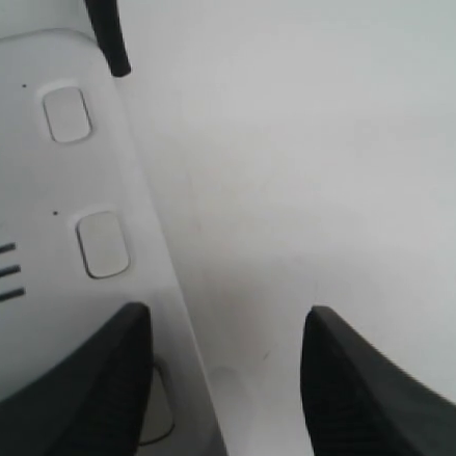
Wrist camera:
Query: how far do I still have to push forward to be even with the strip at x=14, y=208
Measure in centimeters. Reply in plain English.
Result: The gripper's remaining advance to be level with the strip at x=14, y=208 is 2.1 centimeters.
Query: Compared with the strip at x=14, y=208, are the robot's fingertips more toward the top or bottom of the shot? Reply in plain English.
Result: The robot's fingertips are closer to the bottom edge than the strip at x=14, y=208.
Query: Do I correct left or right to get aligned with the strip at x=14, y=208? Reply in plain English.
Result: Aligning the TCP with the strip at x=14, y=208 requires a shift to the left.
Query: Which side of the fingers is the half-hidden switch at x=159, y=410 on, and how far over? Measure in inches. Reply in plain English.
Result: Centering the tool tip on the half-hidden switch at x=159, y=410 calls for a sideways translation of 0.6 inches left.
